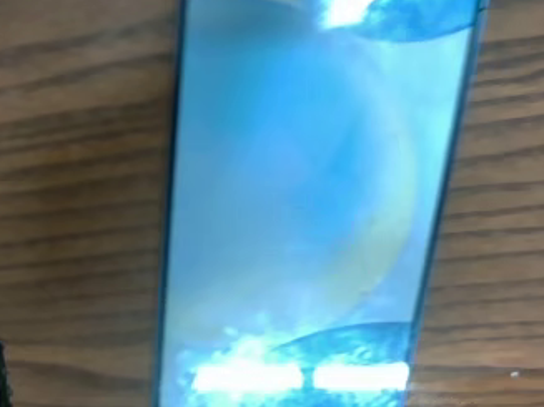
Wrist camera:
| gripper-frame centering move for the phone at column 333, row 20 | Right 2 cm, up 4 cm |
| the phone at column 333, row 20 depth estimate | 13 cm |
